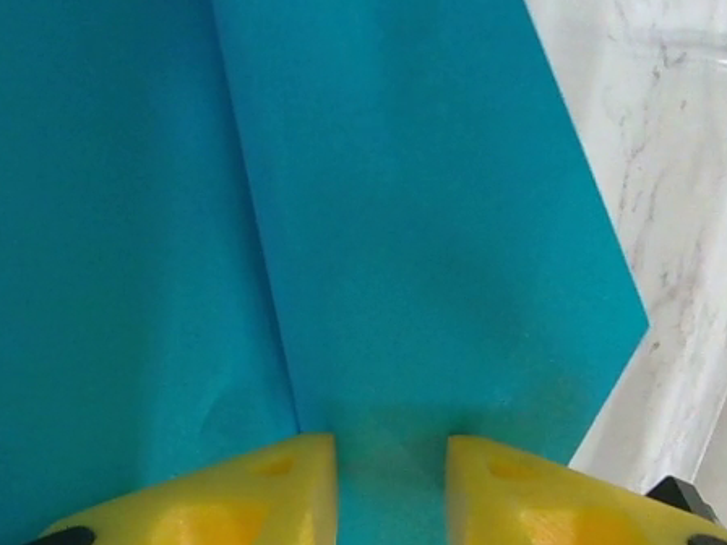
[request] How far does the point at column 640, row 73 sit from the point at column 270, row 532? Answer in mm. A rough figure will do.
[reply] 168 mm
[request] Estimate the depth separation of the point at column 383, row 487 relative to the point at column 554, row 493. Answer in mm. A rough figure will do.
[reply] 27 mm
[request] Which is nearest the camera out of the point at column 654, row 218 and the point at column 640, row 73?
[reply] The point at column 640, row 73
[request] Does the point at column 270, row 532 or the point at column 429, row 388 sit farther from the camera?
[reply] The point at column 429, row 388
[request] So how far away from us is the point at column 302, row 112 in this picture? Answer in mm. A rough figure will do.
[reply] 78 mm
